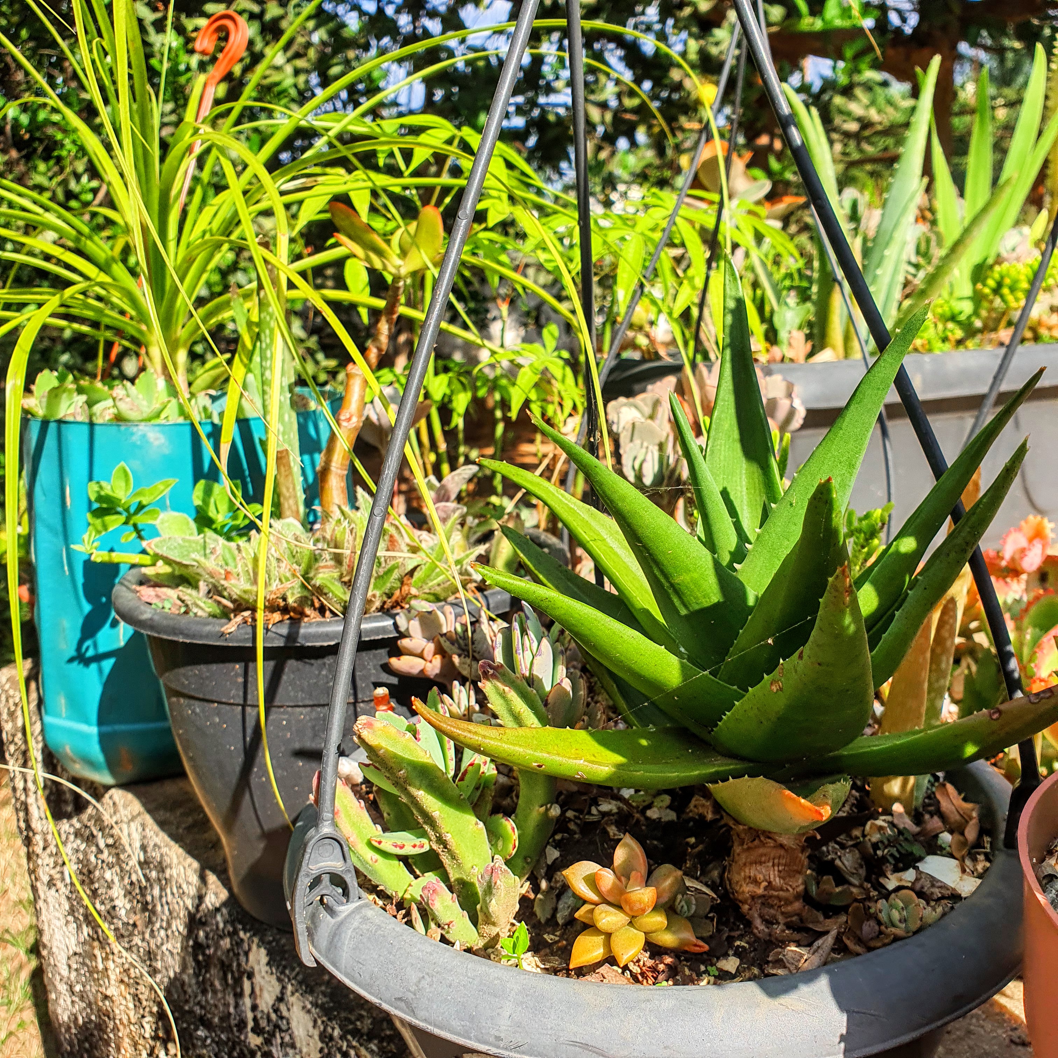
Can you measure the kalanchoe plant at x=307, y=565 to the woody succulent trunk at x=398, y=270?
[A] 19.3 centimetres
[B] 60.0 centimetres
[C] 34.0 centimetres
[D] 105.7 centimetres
A
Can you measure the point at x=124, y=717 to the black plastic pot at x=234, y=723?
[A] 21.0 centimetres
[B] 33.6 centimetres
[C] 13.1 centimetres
A
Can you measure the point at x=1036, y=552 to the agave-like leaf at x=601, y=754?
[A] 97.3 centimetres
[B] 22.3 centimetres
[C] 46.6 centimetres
C
